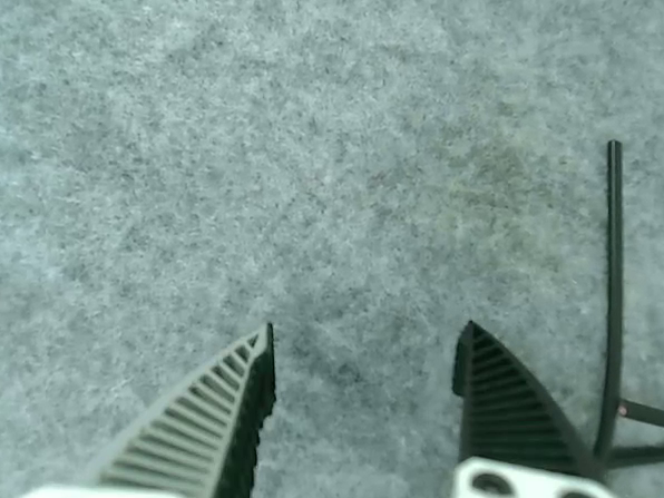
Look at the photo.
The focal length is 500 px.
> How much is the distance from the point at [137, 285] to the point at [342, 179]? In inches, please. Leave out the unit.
2.7
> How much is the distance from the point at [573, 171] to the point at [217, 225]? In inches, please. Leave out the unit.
4.7
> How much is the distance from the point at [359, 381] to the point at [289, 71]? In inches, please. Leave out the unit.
3.9
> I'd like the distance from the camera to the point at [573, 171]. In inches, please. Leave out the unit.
6.8
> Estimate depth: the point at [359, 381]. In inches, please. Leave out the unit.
6.0
